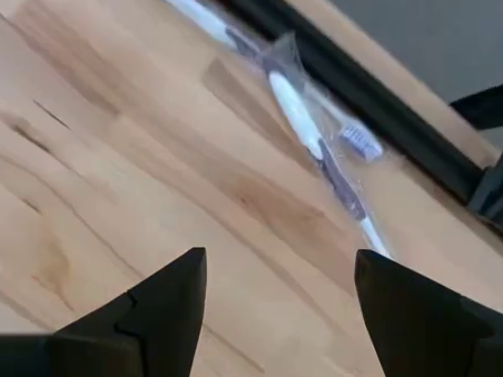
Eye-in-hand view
sideways alignment to the toothbrush at (287, 96) ... Right: 0.014 m.
Vertical direction from the tool axis to the toothbrush at (287, 96) in wrist view ... Up.
axial distance tip to the toothbrush at (287, 96) ... 0.133 m.
